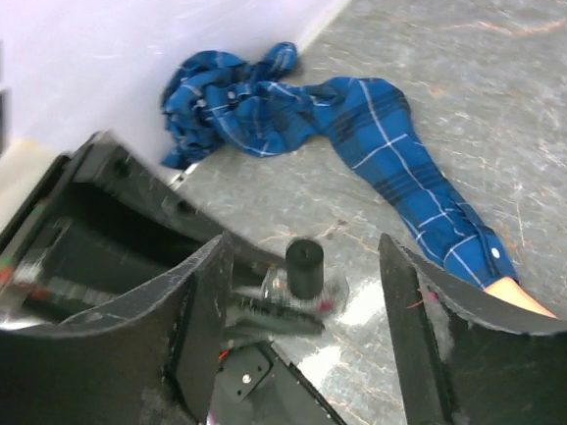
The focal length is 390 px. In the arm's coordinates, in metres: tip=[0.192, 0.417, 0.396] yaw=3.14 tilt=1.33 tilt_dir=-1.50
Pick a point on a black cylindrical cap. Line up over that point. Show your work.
Black cylindrical cap: at (305, 253)
Spot straight below the gripper: (306, 243)
Gap right in the image ≈ 0.001 m
Gap up in the image ≈ -0.005 m
Image right, in the arm's axes = (cos(yaw), sin(yaw)) = (cos(3.14), sin(3.14)) = (-1.000, 0.002)
Image up, in the arm's axes = (-sin(yaw), cos(yaw)) = (-0.002, -1.000)
Move = gap right × image right + gap up × image up = 0.001 × (-1.000, 0.002) + (-0.005) × (-0.002, -1.000) = (-0.001, 0.005) m
Target = tip + move = (0.192, 0.417) + (-0.001, 0.005) = (0.191, 0.422) m
Length of the move = √((-0.001)² + 0.005²) = 0.005 m
Lined up to begin with (within 0.02 m)? 0.005 < 0.02, so yes
